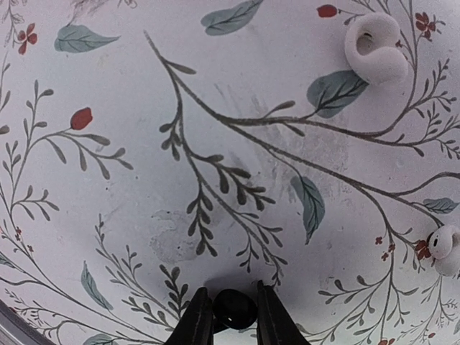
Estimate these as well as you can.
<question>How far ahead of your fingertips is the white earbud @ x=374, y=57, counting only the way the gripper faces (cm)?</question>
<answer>Counting only the direction the gripper points, the white earbud @ x=374, y=57 is ahead of the jaw tips by 1.3 cm.</answer>
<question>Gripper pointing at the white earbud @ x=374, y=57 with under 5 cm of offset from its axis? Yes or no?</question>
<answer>No.</answer>
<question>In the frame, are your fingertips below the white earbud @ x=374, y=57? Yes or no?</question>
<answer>Yes.</answer>
